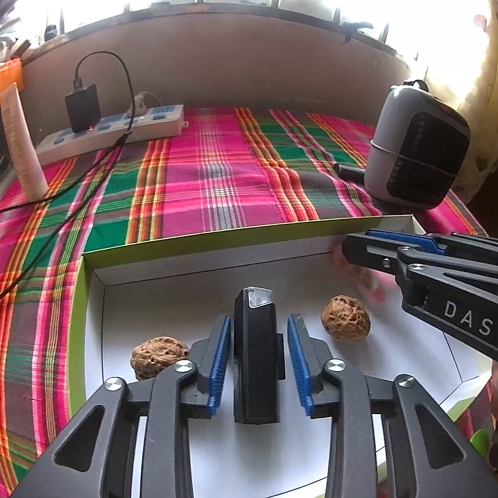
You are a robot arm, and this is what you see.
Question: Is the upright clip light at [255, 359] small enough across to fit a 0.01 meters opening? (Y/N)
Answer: N

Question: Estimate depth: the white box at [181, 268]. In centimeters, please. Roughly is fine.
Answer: It's roughly 14 centimeters from the lens.

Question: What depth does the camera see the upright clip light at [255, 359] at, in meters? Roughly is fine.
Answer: Close to 0.10 meters.

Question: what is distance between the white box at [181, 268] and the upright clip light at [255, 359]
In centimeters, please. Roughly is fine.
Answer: I get 8 centimeters.

